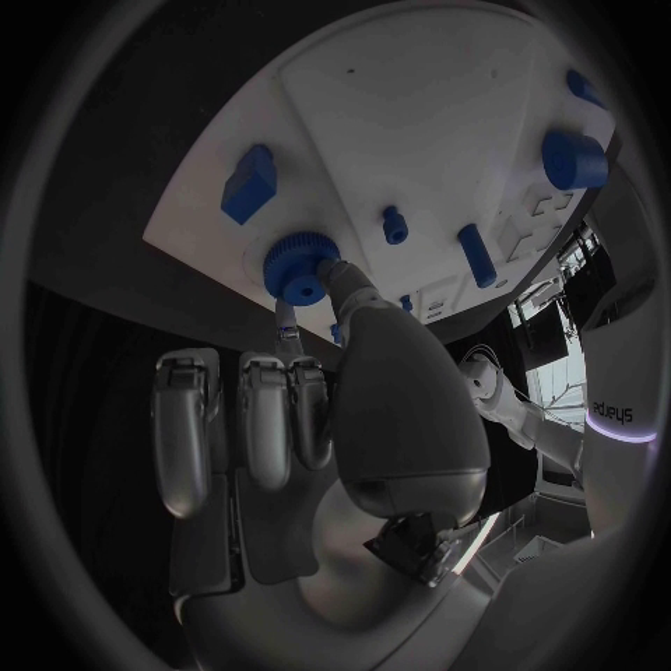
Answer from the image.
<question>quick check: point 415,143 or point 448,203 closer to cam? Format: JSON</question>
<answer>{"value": "point 415,143"}</answer>
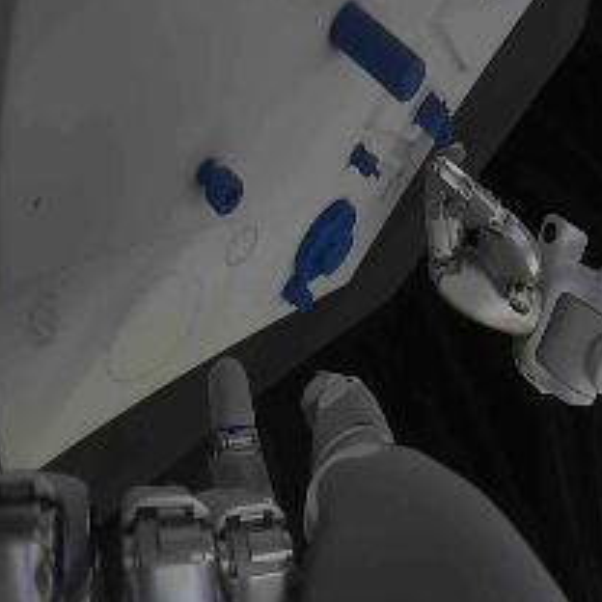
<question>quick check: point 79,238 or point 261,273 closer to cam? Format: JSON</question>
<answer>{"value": "point 79,238"}</answer>
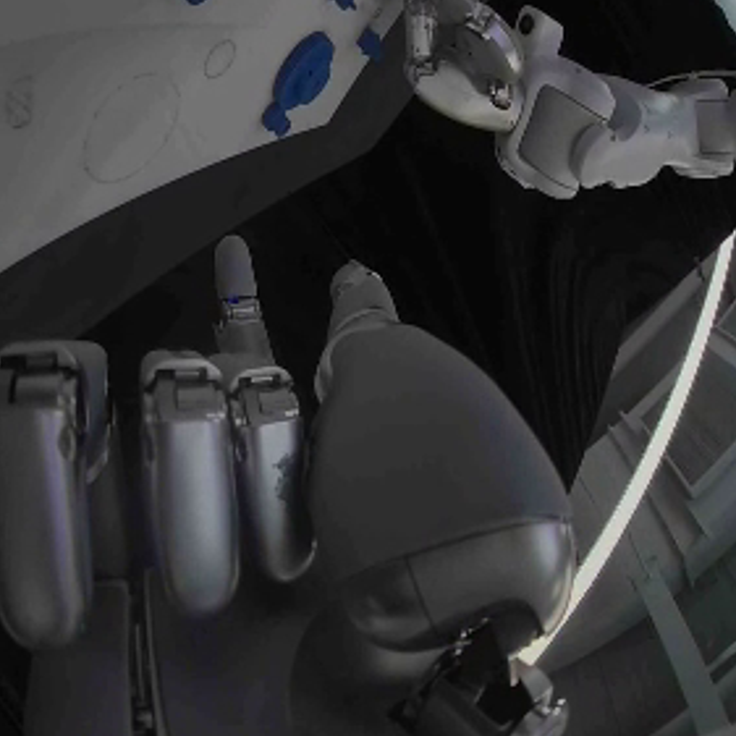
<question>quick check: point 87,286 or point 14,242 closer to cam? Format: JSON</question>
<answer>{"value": "point 14,242"}</answer>
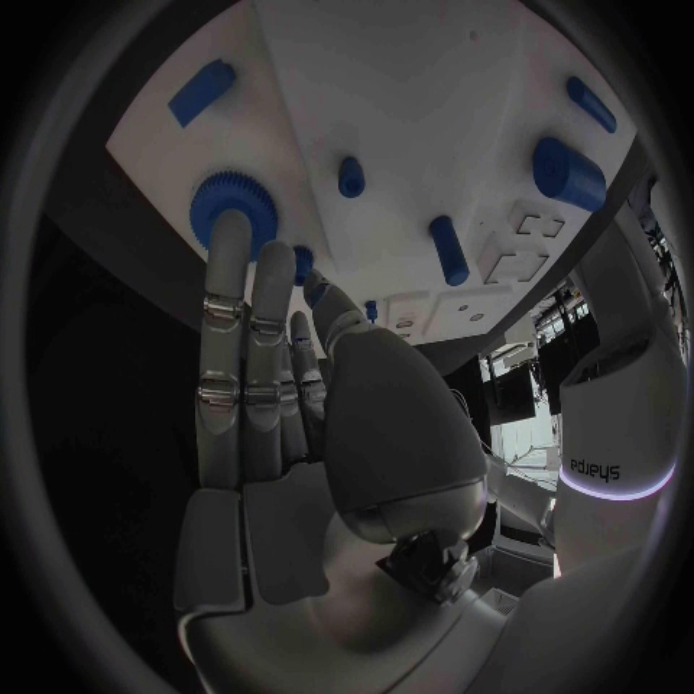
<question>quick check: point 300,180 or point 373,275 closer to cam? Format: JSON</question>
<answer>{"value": "point 300,180"}</answer>
